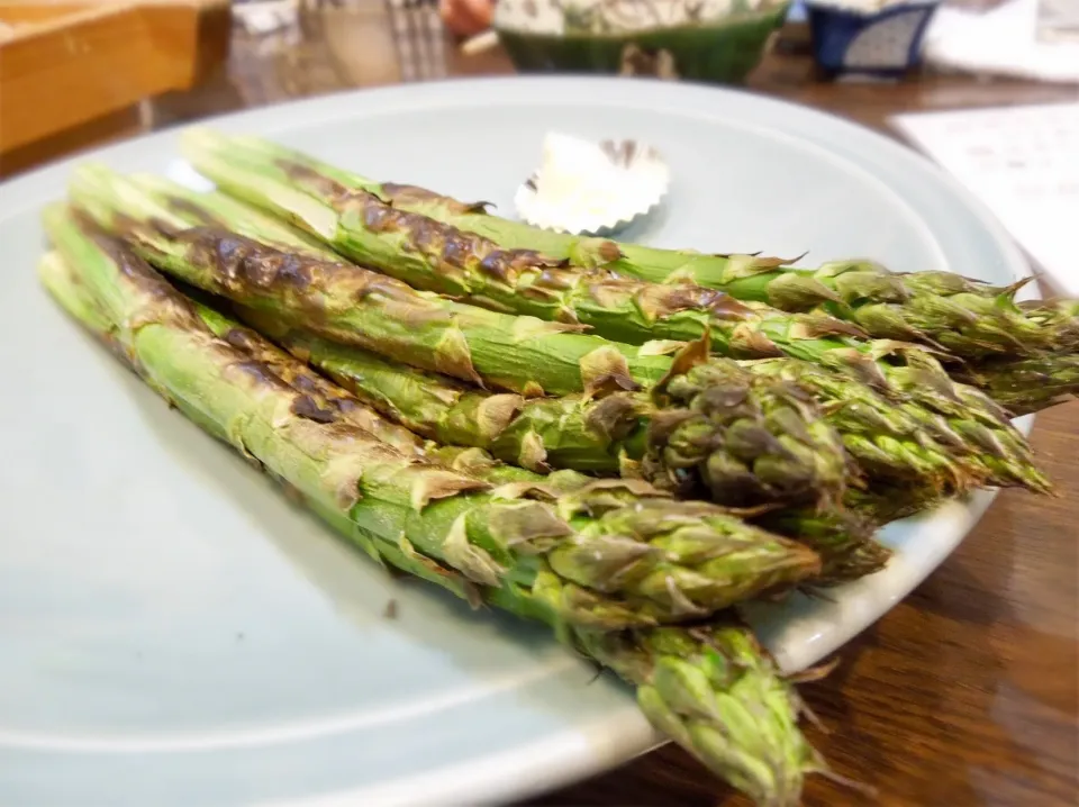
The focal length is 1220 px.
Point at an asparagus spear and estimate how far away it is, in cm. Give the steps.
Position in the image: (854, 418)
Edges: (79, 182), (1043, 479)
Size in pixels = √((1043 − 79)² + (479 − 182)²) = 1009 px
Real size ≈ 16.9 cm
Distance from the camera = focal length × real size ÷ size in pixels = 1220 × 16.9 ÷ 1009 = 20.4 cm
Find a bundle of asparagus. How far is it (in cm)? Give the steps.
Position in the image: (556, 369)
Edges: (71, 193), (1042, 483)
Size in pixels = √((1042 − 71)² + (483 − 193)²) = 1013 px
Real size ≈ 18.3 cm
Distance from the camera = focal length × real size ÷ size in pixels = 1220 × 18.3 ÷ 1013 = 22.0 cm
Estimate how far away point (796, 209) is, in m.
0.330
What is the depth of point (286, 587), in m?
0.231
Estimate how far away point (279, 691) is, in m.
0.208
